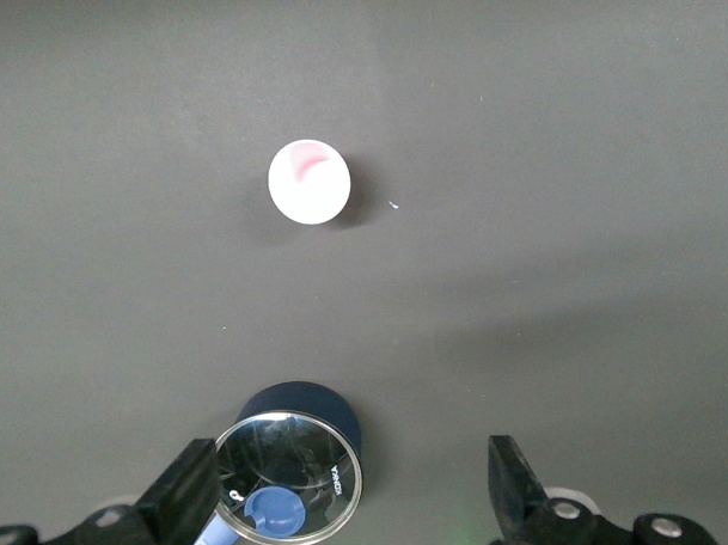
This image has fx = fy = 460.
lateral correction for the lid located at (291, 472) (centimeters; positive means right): -9.5
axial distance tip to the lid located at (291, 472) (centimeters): 34.0
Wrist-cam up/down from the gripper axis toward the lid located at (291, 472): down
